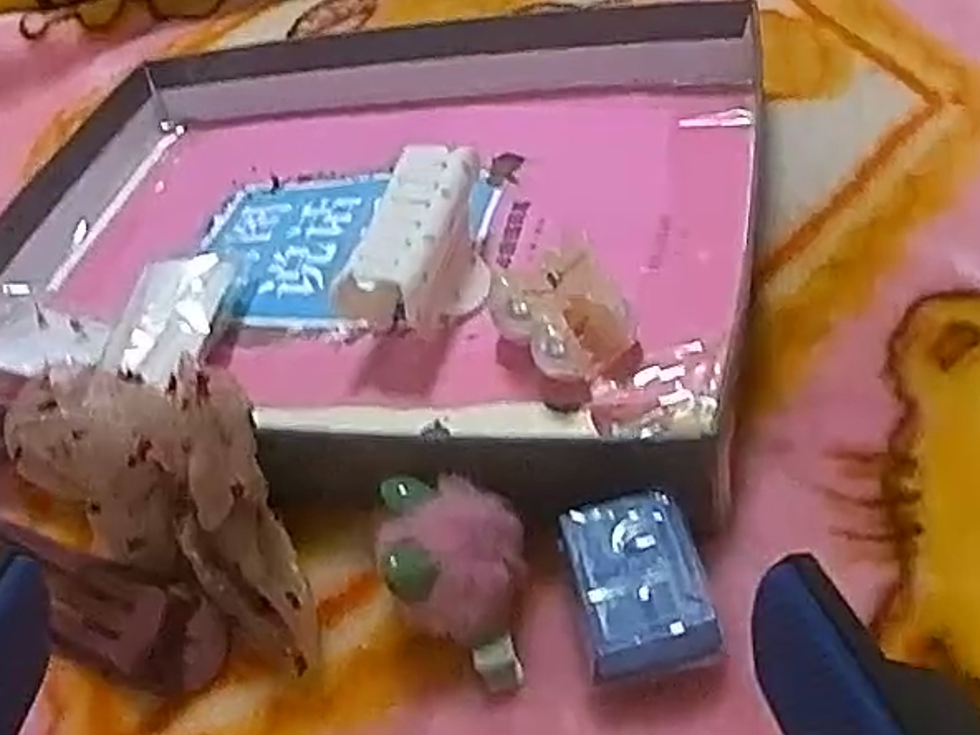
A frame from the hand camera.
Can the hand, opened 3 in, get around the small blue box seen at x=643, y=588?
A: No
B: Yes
B: Yes
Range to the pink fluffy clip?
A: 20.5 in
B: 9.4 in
B: 9.4 in
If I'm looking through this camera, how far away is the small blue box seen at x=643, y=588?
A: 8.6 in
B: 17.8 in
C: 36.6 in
A: 8.6 in
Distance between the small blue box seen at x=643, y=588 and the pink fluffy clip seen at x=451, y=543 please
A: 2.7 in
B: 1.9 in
B: 1.9 in
